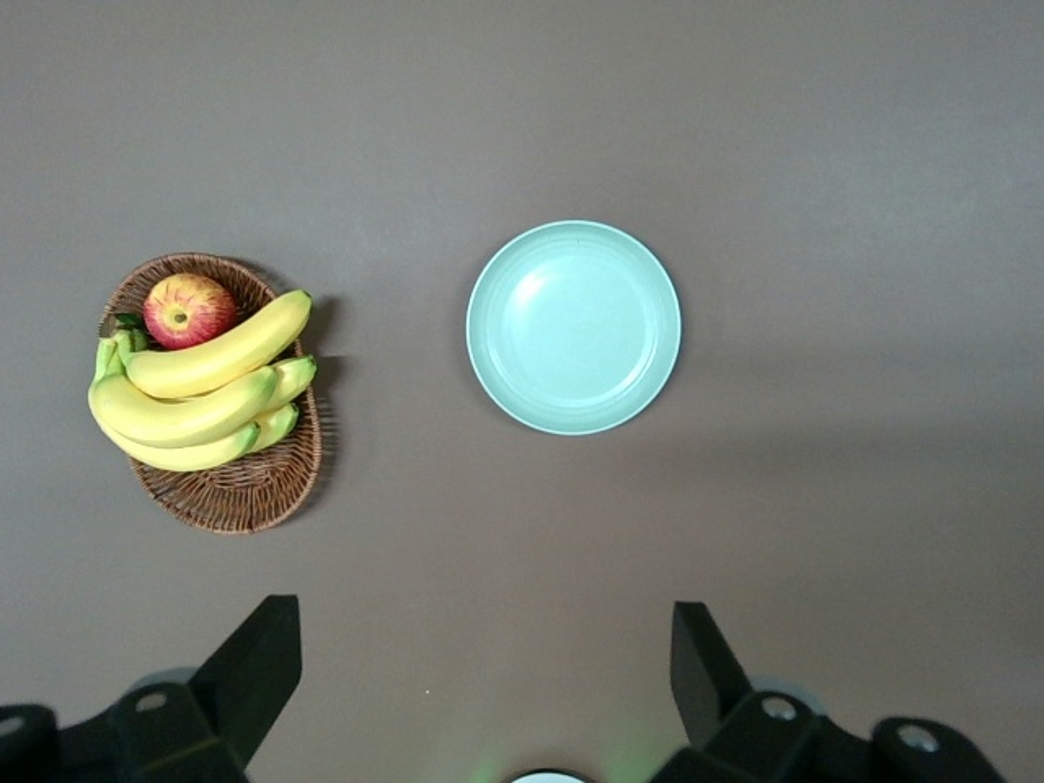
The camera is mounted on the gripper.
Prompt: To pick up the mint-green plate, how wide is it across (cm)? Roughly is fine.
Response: Roughly 20 centimeters.

